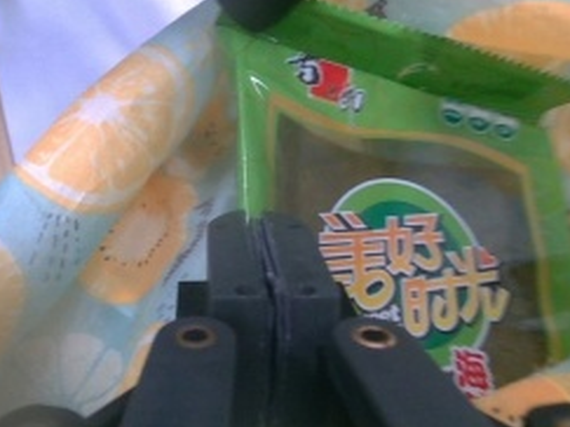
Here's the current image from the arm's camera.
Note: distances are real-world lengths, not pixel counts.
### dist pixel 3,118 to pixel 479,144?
Approximately 19.4 cm.

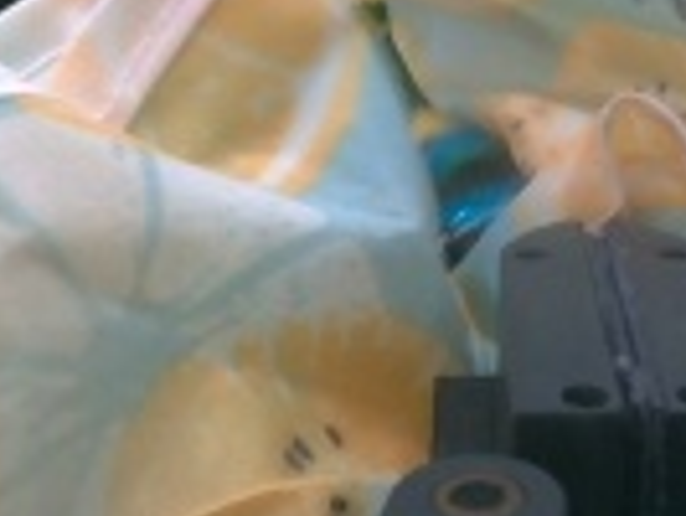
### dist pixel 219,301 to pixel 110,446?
Approximately 1.8 cm.

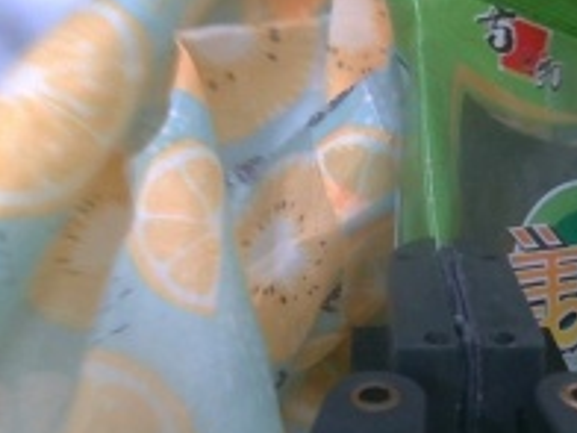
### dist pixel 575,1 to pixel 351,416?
Approximately 12.9 cm.

